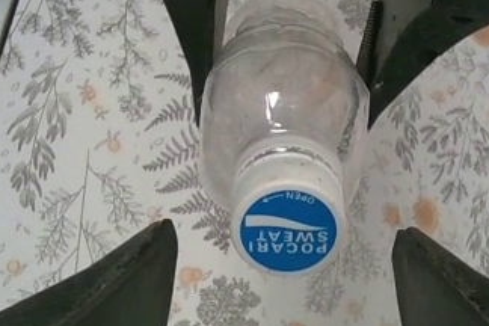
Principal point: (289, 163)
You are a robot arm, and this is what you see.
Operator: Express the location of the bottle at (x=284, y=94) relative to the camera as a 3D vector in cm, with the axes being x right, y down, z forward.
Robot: (-0.2, -2.1, 17.9)
